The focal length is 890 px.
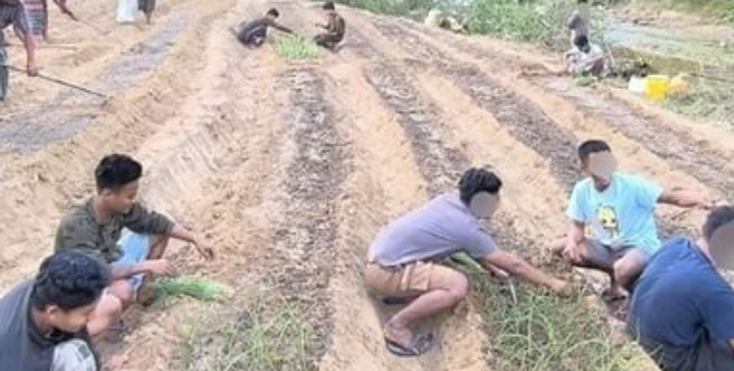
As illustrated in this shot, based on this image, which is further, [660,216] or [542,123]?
[542,123]

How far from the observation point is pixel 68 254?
2.81m

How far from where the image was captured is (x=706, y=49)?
17.1 metres

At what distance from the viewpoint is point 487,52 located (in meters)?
15.0

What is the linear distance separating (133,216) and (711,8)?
19.7 m

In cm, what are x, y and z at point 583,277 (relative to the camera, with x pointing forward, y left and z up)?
(512, -124, -53)

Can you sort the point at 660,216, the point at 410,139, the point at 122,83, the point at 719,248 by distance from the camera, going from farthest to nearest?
the point at 122,83 > the point at 410,139 > the point at 660,216 > the point at 719,248

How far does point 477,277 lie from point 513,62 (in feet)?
30.7

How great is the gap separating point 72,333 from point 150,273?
4.35ft

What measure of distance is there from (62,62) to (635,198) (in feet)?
26.9

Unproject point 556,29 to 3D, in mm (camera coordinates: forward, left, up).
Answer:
(17377, -3599, 2937)

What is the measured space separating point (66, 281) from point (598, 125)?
7.55 meters

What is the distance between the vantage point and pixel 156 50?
1249 centimetres

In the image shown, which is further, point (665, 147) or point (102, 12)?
point (102, 12)

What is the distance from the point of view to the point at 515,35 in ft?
58.1

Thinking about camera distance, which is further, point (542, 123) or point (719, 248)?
point (542, 123)

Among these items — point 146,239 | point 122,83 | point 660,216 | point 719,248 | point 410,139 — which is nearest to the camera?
point 719,248

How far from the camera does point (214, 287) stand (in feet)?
15.1

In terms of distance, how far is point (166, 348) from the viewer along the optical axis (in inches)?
159

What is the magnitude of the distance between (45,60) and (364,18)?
9.59 m

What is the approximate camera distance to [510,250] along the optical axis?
19.0 feet

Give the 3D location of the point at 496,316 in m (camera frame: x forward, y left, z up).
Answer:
(4.61, -0.67, -0.68)

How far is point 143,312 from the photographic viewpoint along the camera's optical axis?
4.45 metres
